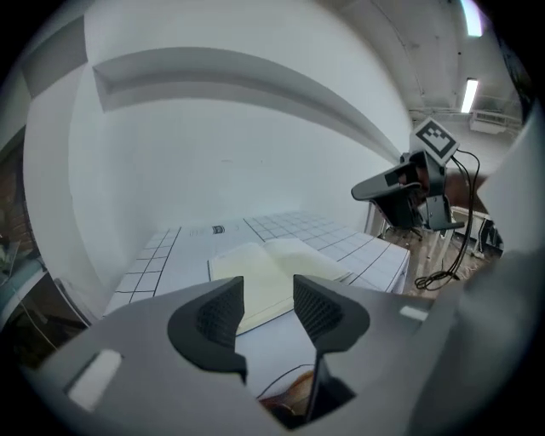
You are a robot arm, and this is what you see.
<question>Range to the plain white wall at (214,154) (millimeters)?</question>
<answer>It's about 499 mm away.</answer>
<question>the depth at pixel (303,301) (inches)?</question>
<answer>I'd estimate 3.3 in.</answer>
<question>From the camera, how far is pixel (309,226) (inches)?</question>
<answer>Estimated at 21.8 in.</answer>
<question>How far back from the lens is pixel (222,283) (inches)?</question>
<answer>It's roughly 3.0 in from the lens.</answer>
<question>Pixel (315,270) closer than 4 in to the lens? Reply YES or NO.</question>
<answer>NO</answer>
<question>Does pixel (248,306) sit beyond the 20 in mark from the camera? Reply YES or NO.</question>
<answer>NO</answer>
